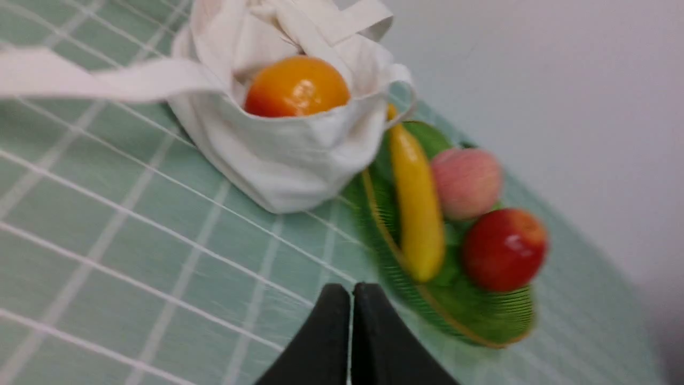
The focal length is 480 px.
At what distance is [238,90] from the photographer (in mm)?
382

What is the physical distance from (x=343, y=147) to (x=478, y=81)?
1.310 ft

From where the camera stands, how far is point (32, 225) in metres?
0.230

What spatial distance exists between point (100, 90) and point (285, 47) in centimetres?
21.4

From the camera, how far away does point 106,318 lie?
0.228m

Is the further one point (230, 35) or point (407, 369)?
point (230, 35)

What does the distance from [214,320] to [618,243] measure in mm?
797

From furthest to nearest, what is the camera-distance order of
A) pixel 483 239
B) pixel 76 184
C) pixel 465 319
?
1. pixel 483 239
2. pixel 465 319
3. pixel 76 184

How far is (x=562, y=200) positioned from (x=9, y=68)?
763 mm

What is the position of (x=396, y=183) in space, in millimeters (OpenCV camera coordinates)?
(49, -14, 458)

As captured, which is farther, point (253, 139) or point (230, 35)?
point (230, 35)

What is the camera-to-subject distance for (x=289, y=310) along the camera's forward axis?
307mm

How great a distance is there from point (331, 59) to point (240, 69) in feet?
0.294

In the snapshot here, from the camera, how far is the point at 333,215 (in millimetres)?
391

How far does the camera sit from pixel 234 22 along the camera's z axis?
377mm

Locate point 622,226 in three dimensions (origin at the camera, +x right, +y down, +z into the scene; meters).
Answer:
(0.469, 0.048, 0.818)

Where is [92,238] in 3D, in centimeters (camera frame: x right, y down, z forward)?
(-12.8, 2.0, 24.6)

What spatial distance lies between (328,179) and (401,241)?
150 millimetres

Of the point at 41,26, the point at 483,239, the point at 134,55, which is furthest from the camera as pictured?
the point at 483,239

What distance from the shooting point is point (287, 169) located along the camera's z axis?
0.301 meters

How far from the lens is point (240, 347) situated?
0.268 m

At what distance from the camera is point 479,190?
467 mm
